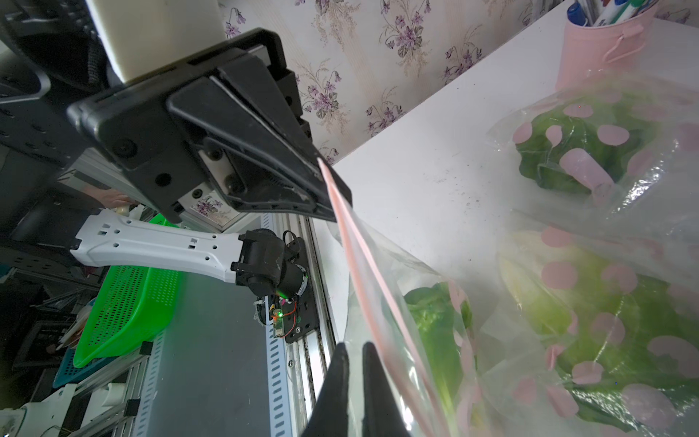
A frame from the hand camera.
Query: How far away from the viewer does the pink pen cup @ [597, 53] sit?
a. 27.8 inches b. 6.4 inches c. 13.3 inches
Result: c
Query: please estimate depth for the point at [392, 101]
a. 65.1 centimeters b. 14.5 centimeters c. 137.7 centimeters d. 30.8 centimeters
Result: a
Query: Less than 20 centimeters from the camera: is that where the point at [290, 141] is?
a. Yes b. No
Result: a
